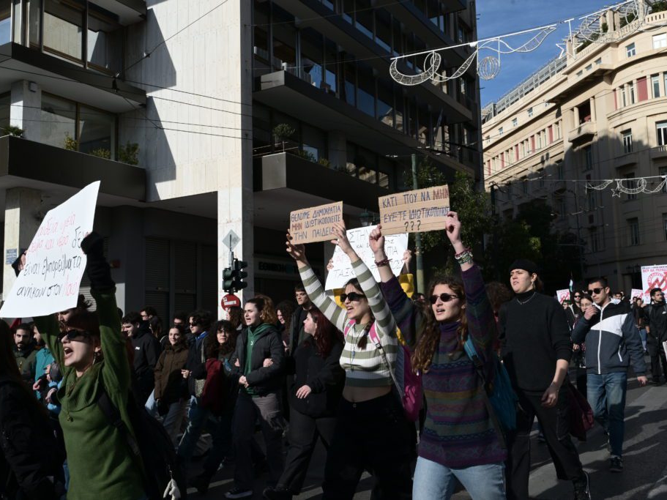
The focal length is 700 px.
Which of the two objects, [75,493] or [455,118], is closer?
[75,493]

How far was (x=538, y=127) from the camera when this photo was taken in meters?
64.4

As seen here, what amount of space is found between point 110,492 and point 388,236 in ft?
21.6

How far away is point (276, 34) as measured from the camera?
2267cm

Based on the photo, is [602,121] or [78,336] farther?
[602,121]

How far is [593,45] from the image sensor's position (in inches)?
2039

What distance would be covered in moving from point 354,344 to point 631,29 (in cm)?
1134

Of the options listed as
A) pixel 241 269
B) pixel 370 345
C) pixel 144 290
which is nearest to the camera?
pixel 370 345

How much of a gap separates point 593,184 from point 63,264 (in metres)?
55.8

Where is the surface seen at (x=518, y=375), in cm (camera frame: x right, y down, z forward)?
(151, 102, 568)

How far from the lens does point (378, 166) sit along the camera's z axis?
29.5m

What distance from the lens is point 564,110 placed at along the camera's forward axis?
5897 cm

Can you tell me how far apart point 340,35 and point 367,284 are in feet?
71.7

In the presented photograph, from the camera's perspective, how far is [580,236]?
57457mm

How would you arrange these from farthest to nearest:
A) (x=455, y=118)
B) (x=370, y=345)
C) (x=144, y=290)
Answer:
(x=455, y=118)
(x=144, y=290)
(x=370, y=345)

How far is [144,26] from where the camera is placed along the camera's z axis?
22.3 m

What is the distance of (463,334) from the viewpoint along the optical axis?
3.72 metres

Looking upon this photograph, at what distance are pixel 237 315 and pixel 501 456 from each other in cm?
565

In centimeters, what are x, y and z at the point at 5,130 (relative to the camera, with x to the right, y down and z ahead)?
(-837, -305, 1800)

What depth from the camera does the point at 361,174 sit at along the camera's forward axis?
2783 cm

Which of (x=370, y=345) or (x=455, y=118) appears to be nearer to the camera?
(x=370, y=345)

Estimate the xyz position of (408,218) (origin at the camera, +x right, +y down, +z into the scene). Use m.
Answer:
(0.70, -0.29, 6.46)

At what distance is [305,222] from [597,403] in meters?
3.71
